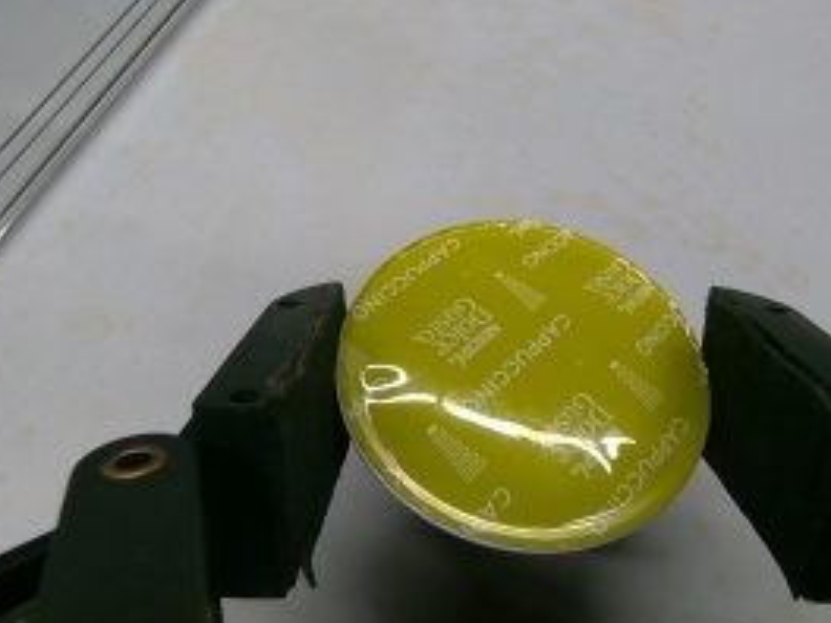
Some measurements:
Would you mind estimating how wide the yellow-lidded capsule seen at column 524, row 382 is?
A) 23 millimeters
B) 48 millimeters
B) 48 millimeters
